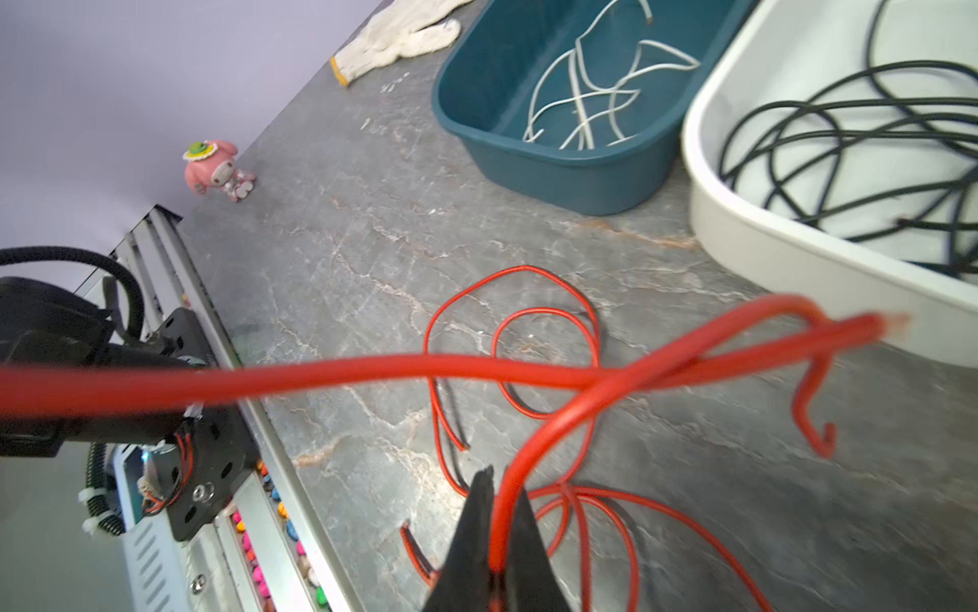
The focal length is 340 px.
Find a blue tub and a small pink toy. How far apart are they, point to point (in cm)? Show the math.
Blue tub: pixel (521, 32), depth ≈ 27.4 cm
Small pink toy: pixel (212, 171), depth ≈ 35.8 cm
Difference in the image plane ≈ 32.6 cm
Depth difference = 35.8 - 27.4 = 8.4 cm
Distance = √(difference in the image plane² + depth difference²) = √(32.6² + 8.4²) = 33.7 cm
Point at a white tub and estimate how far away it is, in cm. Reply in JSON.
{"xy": [796, 47], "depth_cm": 20.4}
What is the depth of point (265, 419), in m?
0.261
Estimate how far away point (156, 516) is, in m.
0.256
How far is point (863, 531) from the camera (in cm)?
13.3
